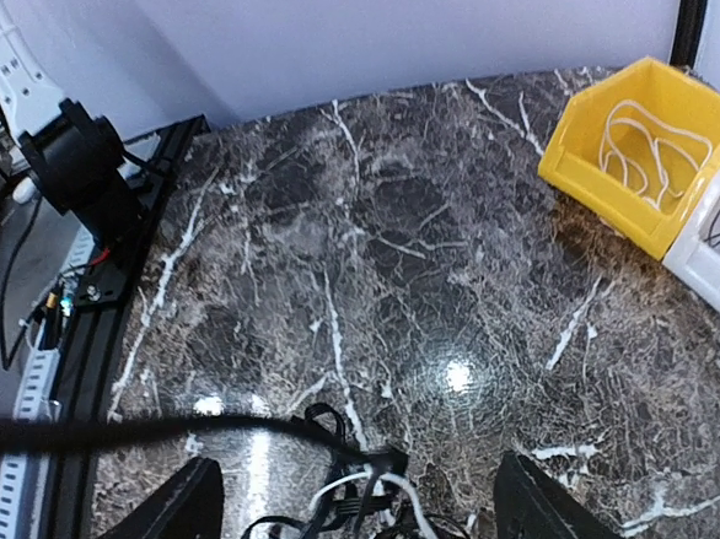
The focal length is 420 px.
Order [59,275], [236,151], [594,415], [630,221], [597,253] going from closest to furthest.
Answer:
[594,415]
[630,221]
[597,253]
[59,275]
[236,151]

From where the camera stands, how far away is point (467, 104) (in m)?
0.427

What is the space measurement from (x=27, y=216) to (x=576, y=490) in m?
0.721

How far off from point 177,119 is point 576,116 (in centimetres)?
50.9

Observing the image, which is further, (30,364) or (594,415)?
(30,364)

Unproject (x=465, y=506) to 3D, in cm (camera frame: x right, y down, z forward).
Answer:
(5.7, 12.9, 20.0)

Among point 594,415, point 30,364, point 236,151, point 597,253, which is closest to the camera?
point 594,415

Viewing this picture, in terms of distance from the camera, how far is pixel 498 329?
263 millimetres

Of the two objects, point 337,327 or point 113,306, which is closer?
point 337,327

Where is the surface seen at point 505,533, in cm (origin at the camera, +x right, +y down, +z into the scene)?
(3.3, 6.0, 7.9)

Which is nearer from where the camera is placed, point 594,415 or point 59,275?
point 594,415

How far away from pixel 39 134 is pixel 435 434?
0.380m

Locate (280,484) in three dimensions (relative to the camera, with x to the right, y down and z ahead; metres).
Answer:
(-0.047, 0.128, 0.227)

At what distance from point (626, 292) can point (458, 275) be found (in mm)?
124

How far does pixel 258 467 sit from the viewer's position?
23.6 cm

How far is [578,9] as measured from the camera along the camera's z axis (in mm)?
428

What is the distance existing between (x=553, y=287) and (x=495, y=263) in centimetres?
4.6

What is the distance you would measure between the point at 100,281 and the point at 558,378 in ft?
1.296

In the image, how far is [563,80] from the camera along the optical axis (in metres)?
0.434

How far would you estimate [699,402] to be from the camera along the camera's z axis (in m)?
0.197

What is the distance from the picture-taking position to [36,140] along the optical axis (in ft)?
0.889

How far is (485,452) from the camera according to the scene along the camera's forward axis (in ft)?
0.711

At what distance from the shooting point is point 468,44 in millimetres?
473
